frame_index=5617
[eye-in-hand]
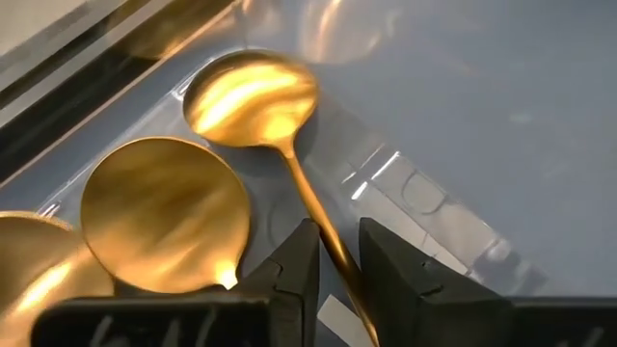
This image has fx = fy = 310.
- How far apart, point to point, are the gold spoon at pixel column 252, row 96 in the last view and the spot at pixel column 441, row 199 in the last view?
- 0.079 metres
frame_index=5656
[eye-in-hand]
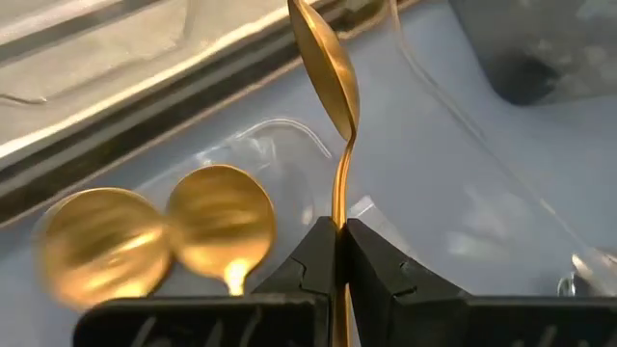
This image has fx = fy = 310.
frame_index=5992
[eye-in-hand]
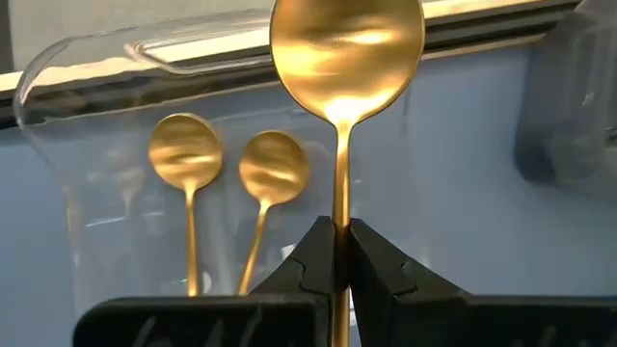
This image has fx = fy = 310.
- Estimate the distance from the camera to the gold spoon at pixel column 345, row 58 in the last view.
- 0.105 metres
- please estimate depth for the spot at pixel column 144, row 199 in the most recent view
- 0.226 metres
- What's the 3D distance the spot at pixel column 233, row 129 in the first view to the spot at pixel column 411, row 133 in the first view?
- 0.069 metres
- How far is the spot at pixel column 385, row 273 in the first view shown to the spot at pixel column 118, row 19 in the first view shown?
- 0.138 metres
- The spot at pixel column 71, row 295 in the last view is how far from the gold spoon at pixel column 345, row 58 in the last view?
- 0.247 metres
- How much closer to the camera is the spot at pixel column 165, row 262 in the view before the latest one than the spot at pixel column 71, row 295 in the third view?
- 0.077 metres
